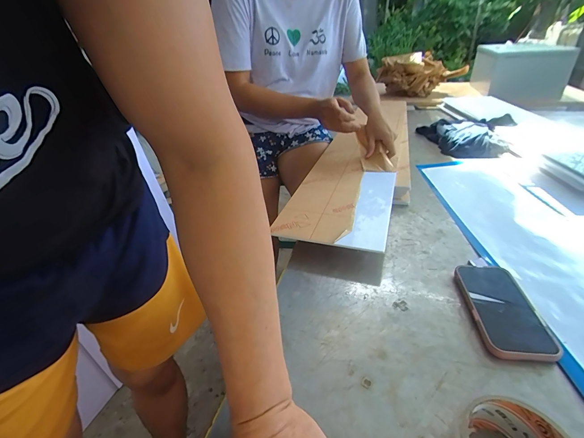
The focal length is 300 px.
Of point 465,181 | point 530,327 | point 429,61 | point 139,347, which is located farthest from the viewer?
point 429,61

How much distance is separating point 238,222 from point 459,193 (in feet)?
1.96

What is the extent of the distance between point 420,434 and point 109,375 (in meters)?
1.15

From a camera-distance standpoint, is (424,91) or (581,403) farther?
(424,91)

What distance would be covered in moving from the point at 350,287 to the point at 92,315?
1.408 feet

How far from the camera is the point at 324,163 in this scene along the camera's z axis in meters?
0.77

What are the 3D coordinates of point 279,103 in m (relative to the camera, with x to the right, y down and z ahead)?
(-0.034, -0.318, 0.834)

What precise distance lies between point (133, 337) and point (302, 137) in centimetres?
66.7

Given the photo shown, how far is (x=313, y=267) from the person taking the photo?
0.50 meters

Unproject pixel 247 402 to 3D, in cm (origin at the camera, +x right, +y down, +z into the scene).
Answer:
(-3.9, 15.8, 26.1)

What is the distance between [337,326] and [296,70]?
727mm

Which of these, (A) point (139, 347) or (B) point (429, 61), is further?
(B) point (429, 61)

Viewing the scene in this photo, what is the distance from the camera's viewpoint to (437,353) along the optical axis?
36.0 cm

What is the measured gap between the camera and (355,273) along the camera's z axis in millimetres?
484

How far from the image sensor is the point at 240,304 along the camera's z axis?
26.3 cm

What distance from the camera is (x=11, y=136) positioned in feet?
0.66

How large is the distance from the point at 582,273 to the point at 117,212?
2.207 ft

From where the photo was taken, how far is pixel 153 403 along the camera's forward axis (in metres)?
0.72

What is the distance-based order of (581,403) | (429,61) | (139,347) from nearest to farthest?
(581,403)
(139,347)
(429,61)

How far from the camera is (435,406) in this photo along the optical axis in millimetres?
310

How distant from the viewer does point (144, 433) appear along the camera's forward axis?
0.96 metres

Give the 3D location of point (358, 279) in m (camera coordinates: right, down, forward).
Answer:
(0.105, 0.095, 0.476)
